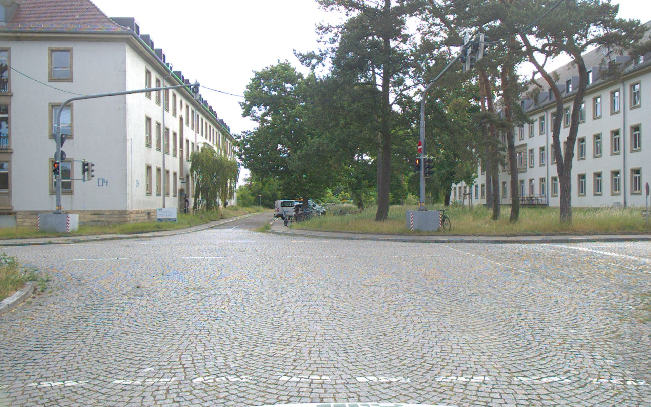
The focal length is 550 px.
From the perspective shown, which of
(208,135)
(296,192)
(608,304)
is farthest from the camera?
(208,135)

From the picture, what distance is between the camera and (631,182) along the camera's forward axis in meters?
47.4

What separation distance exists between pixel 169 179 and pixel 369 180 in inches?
1116

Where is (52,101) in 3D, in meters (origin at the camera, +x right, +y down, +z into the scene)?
(-18.18, -6.10, 35.68)

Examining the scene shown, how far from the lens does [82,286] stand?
34.4ft

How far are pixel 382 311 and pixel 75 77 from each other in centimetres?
3423

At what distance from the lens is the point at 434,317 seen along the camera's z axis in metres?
7.47

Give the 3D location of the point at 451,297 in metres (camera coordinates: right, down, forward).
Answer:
(1.98, 1.52, 9.02)

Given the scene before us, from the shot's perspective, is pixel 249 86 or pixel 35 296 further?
pixel 249 86

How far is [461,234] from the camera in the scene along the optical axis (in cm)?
2446

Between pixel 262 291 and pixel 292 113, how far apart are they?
3460 cm

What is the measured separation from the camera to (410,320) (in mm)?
7187

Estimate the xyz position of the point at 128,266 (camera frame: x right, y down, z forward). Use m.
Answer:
(-5.07, 1.58, 13.71)

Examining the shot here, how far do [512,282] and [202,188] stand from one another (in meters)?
47.9

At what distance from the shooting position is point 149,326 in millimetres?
6884

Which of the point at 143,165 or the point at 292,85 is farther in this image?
the point at 292,85

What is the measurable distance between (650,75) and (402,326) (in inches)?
1846

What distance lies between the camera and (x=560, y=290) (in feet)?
32.6

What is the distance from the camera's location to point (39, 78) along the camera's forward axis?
3565 centimetres

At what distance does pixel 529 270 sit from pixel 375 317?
674cm

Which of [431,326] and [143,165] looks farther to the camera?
[143,165]

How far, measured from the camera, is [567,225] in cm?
2500

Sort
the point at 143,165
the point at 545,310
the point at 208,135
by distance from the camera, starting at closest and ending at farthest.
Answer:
the point at 545,310 < the point at 143,165 < the point at 208,135
